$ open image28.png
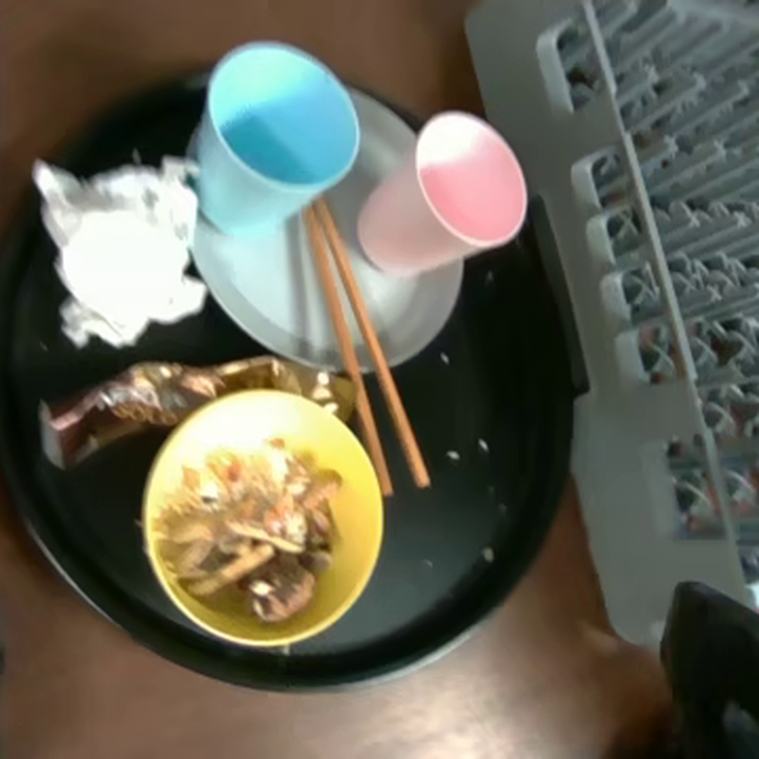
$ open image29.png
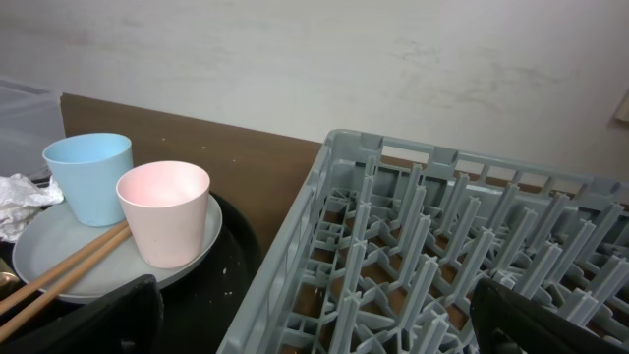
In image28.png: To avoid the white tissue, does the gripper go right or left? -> right
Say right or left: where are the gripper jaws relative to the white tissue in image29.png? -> right
